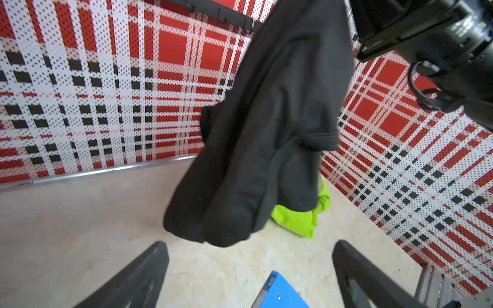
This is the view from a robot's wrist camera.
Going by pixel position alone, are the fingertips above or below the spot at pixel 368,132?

below

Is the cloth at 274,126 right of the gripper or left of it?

right

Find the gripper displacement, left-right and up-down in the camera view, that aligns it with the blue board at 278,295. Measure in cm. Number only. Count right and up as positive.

6.7, -35.7

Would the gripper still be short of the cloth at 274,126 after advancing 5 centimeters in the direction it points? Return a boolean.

true

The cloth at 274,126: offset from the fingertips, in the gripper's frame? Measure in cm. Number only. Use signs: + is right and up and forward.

2.4, 3.8, 8.5

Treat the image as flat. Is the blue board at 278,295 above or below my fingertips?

below

